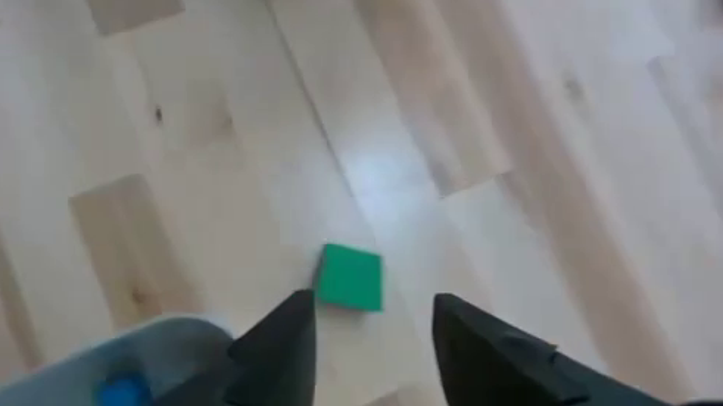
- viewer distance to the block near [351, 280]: 23.5 cm
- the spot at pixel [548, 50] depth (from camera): 28.9 cm
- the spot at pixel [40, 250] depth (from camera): 22.0 cm
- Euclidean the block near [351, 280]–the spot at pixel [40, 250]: 15.1 cm
